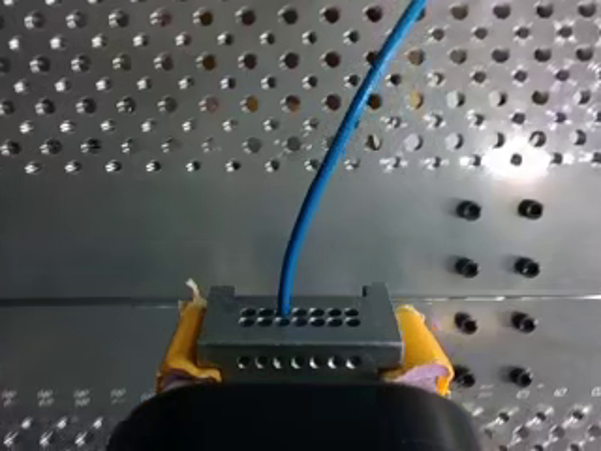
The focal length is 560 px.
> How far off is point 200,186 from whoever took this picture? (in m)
0.285 meters
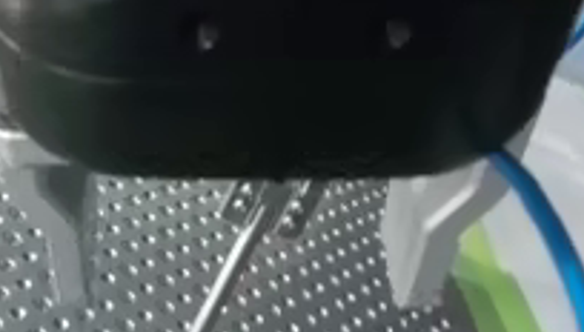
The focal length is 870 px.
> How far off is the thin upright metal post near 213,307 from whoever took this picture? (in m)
0.339 meters
